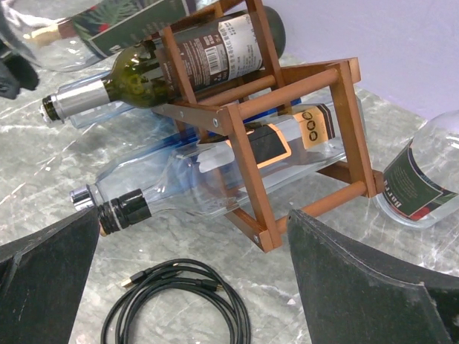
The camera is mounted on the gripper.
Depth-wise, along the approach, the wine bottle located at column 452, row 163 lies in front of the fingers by 14.4 cm.
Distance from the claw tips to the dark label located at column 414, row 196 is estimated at 33.9 cm.
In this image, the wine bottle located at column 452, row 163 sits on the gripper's right.
